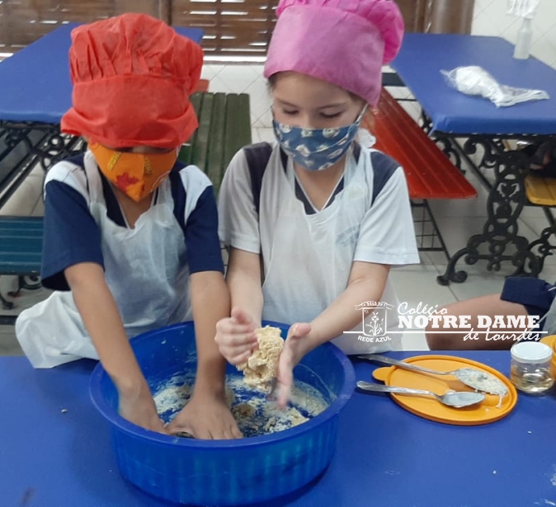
1. Could you tell me the width of the orange chef hat at x=132, y=82? (in feet)
~0.7 feet
2. which is deeper the clear plastic bag or the orange chef hat at x=132, y=82
the clear plastic bag
